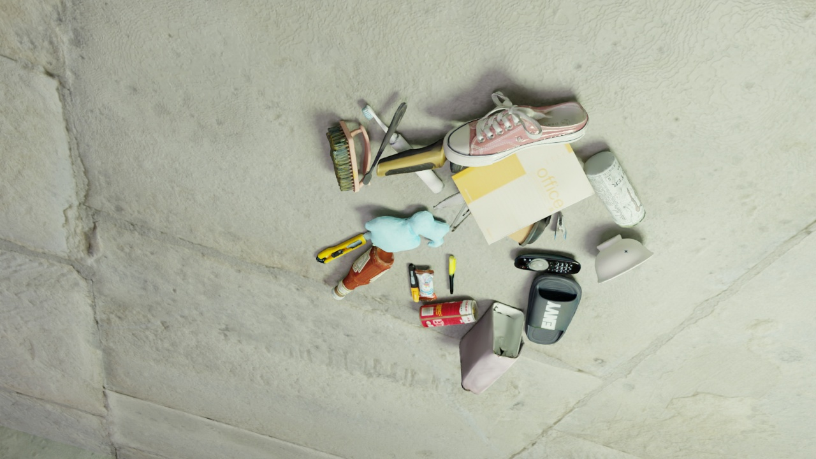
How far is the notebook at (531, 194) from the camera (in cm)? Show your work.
Opposite edges: (470, 211), (578, 158)
Real size parallel to the image plane ≈ 21.0 cm
Size in the image = √((578 - 470)² + (211 - 158)²) = 120 px
Focal length ≈ 580 px
Depth = focal length · real size / size in the image = 580 · 21.0 / 120 = 101.5 cm
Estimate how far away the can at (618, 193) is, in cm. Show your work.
Opposite edges: (595, 153), (634, 226)
Real size parallel to the image plane ≈ 14.5 cm
Size in the image = √((634 - 595)² + (226 - 153)²) = 83 px
Depth = focal length · real size / size in the image = 580 · 14.5 / 83 = 101.3 cm
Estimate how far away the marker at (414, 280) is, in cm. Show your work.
Opposite edges: (411, 263), (416, 302)
Real size parallel to the image plane ≈ 9.1 cm
Size in the image = √((416 - 411)² + (302 - 263)²) = 39 px
Depth = focal length · real size / size in the image = 580 · 9.1 / 39 = 135.3 cm
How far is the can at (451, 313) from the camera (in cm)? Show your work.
Opposite edges: (419, 316), (476, 310)
Real size parallel to the image plane ≈ 13.6 cm
Size in the image = √((476 - 419)² + (316 - 310)²) = 57 px
Depth = focal length · real size / size in the image = 580 · 13.6 / 57 = 138.4 cm
